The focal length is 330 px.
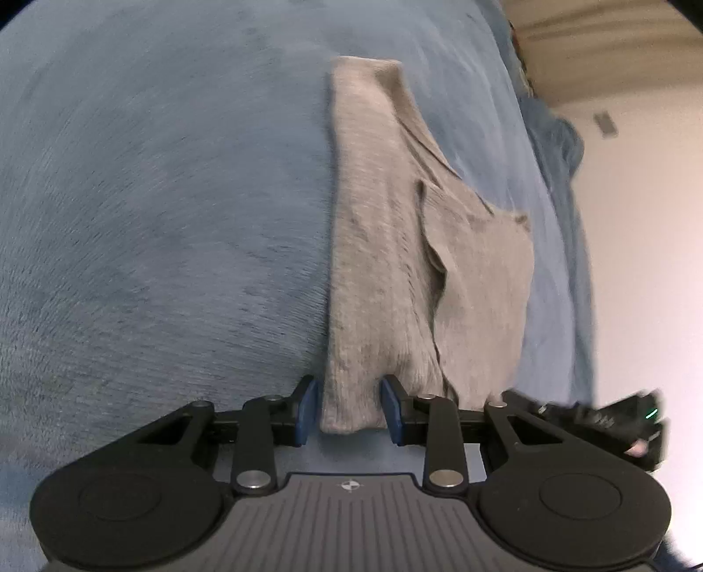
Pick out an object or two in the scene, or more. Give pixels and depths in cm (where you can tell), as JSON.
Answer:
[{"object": "pale wall", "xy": [637, 242]}, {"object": "blue plush bedcover", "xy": [153, 220], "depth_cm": 10.2}, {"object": "grey knitted garment", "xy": [386, 264], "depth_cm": 16.4}]

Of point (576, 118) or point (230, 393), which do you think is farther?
point (576, 118)

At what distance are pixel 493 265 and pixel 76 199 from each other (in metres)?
0.273

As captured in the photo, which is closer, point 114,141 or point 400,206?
point 114,141

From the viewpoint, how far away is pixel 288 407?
0.325 ft

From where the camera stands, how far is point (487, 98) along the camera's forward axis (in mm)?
385

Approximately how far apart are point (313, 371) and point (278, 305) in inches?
1.32

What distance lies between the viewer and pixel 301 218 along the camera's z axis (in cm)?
15.2

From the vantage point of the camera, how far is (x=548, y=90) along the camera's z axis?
3.598 ft

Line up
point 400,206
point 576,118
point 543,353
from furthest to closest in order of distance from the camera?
point 576,118 → point 543,353 → point 400,206

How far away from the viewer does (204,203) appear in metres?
0.119

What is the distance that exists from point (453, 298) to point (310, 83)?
0.161m

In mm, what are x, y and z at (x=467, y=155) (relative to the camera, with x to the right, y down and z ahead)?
(124, -154, 298)

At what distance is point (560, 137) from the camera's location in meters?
0.965

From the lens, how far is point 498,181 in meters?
0.339

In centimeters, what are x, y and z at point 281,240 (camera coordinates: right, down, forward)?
(-3.0, -2.9, 14.4)

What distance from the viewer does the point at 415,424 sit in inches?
3.81

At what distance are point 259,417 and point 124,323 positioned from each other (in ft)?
0.183
